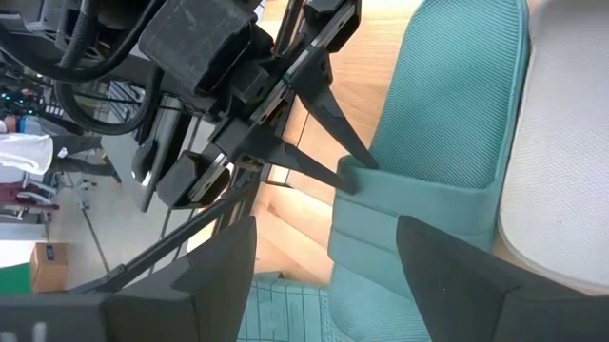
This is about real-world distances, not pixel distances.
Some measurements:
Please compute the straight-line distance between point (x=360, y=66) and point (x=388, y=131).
around 9.6 centimetres

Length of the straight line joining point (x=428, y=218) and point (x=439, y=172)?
around 4.5 centimetres

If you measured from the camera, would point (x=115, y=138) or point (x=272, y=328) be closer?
point (x=272, y=328)

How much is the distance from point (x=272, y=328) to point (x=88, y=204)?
around 524.6 centimetres

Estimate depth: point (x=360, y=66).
around 29.4 centimetres

